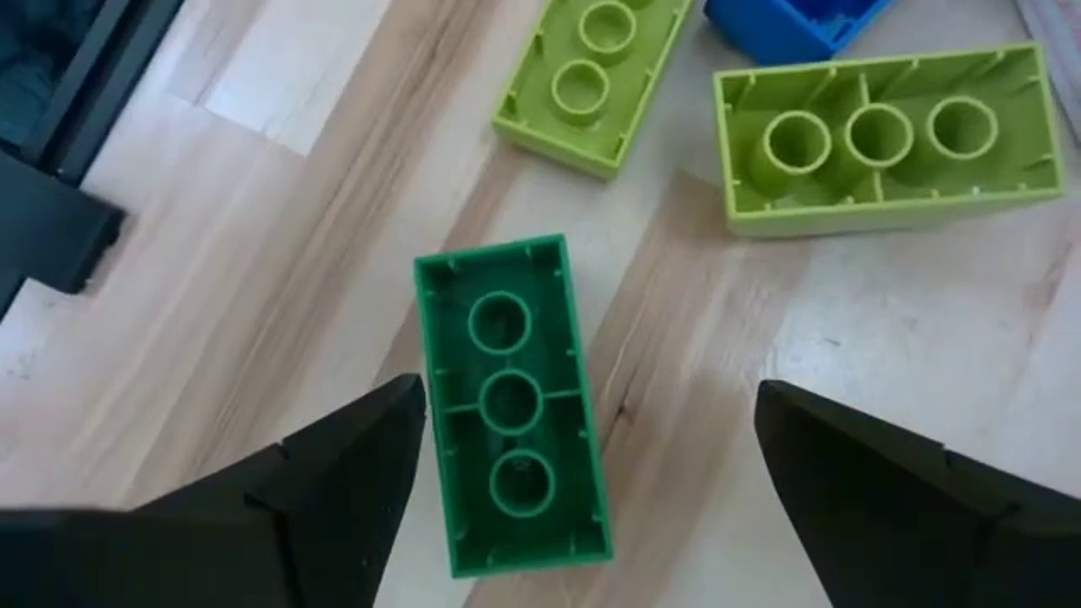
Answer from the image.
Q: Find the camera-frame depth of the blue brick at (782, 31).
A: 11.8 cm.
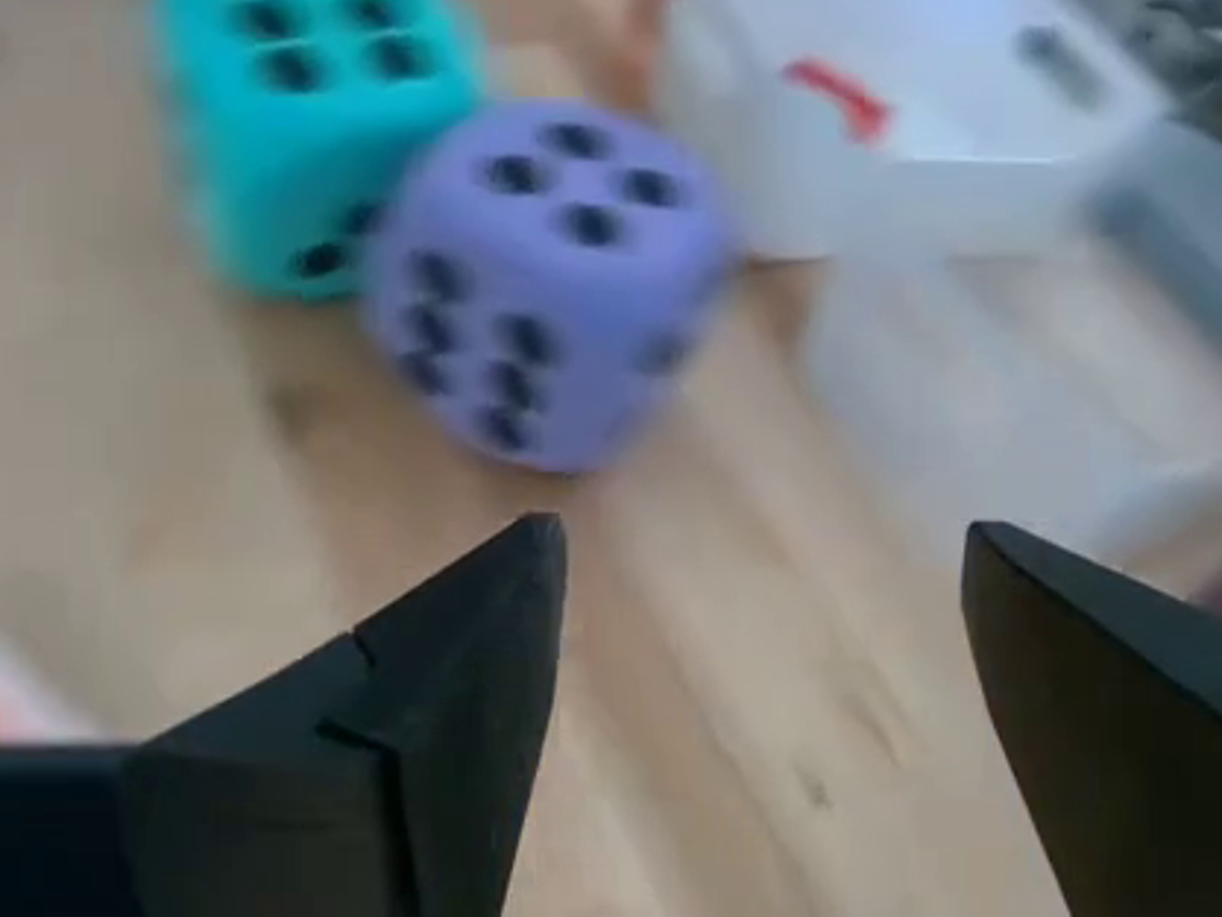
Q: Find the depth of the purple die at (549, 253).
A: 22.7 cm.
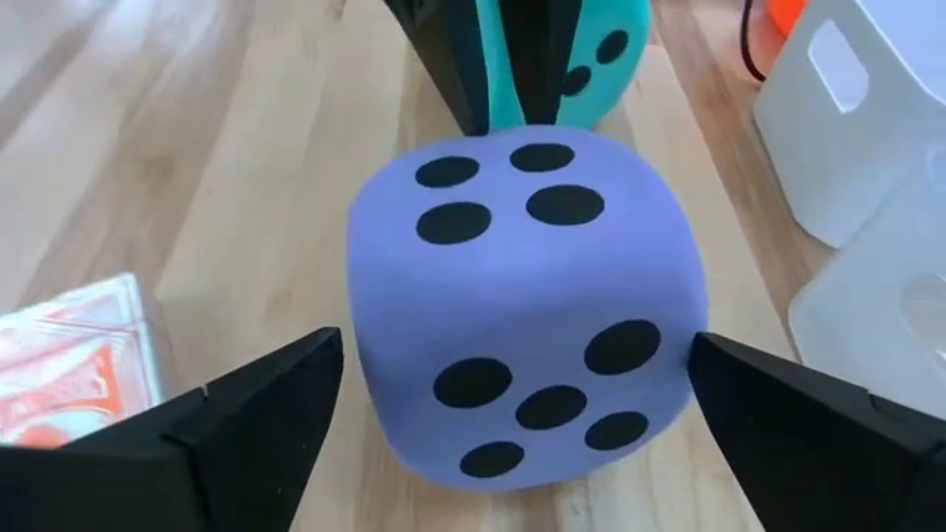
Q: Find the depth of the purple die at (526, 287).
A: 9.2 cm.
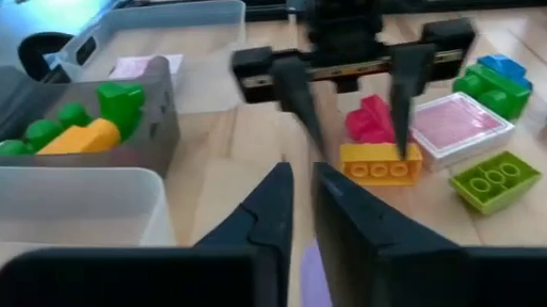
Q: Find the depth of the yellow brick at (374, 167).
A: 28.4 cm.
